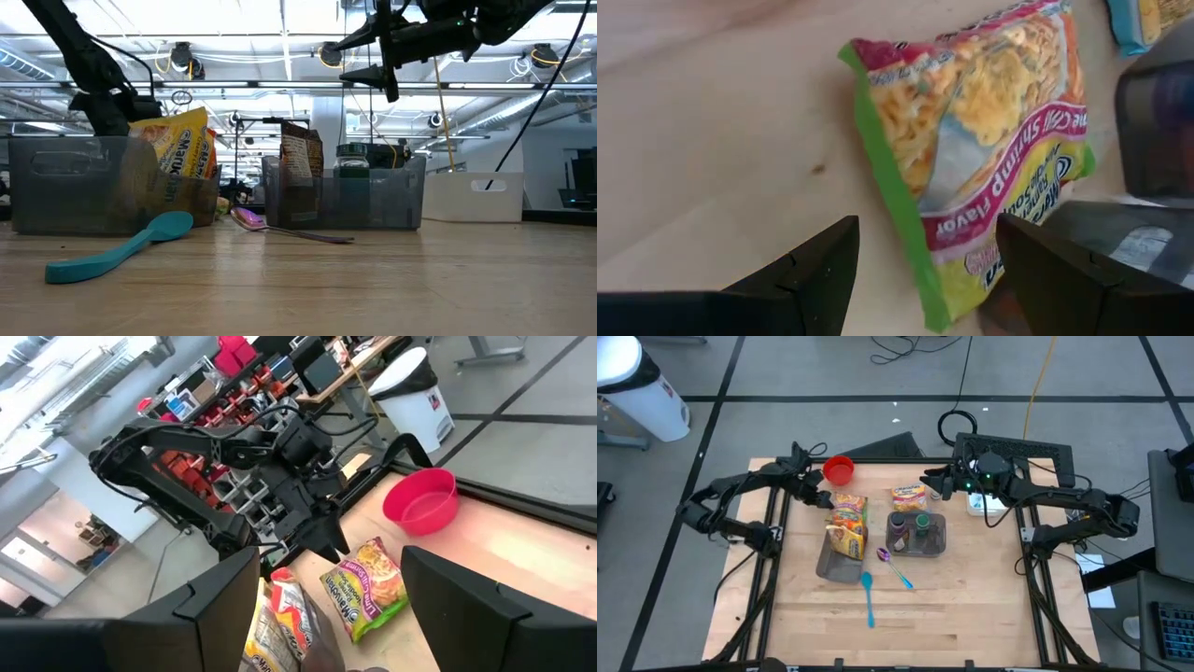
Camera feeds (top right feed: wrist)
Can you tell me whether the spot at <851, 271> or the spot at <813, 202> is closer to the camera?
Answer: spot at <851, 271>
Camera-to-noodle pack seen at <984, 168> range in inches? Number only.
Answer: 4.2
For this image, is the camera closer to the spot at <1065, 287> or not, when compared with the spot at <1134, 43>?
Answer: Yes.
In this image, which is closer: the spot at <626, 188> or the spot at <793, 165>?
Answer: spot at <626, 188>
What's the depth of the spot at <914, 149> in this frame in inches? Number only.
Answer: 3.9
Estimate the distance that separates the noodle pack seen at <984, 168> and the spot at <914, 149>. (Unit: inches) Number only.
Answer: 1.1
